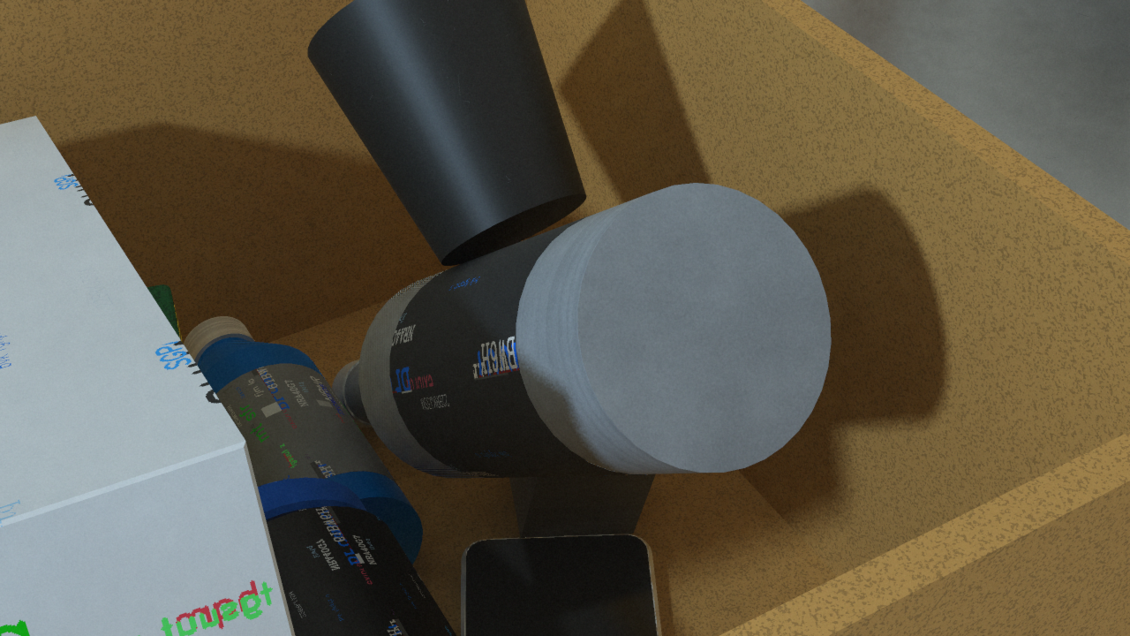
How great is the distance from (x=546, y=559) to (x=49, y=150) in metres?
0.242

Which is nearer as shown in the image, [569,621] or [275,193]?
[569,621]

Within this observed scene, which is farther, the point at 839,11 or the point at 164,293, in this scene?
the point at 839,11

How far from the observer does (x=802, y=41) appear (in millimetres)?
505

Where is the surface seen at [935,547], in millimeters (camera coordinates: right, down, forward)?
(81, 50, 334)

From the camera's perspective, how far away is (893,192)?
1.605ft

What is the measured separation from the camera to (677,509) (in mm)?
634

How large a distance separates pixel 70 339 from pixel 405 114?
16.0 centimetres

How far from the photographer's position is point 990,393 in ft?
1.577

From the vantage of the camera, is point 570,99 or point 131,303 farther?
point 570,99

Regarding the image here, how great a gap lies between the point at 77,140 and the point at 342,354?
0.534 ft

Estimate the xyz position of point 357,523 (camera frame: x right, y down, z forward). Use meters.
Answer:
(-0.069, 0.069, 0.511)

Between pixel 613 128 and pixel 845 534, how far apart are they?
0.193m

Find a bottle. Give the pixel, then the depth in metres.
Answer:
(604, 347), 0.386 metres

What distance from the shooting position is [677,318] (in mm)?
396

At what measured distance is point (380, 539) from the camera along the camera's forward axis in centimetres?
51.3

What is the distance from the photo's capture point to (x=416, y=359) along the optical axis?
495 mm

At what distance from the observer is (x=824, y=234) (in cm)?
53.2
